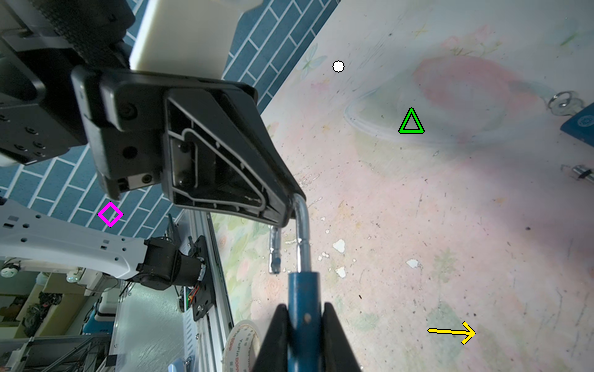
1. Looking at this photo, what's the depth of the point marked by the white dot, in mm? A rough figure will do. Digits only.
480
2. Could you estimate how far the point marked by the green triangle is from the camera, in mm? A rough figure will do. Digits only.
314
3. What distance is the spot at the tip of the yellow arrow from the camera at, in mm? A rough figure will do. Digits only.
194
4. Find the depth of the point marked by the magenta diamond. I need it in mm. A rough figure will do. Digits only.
653
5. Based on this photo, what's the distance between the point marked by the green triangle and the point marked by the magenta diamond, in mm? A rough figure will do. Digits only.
850
